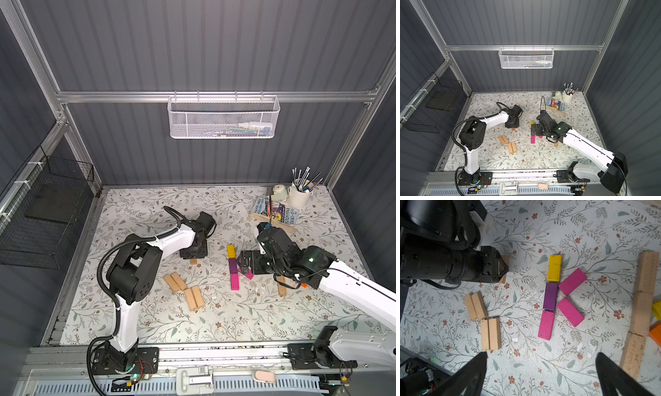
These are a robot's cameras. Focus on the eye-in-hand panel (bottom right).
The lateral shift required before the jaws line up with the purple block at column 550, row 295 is two centimetres to the right.
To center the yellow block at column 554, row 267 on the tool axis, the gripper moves three centimetres to the right and three centimetres up.
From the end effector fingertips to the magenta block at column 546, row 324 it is sixteen centimetres.
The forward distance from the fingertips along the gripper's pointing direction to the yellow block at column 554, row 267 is twenty centimetres.
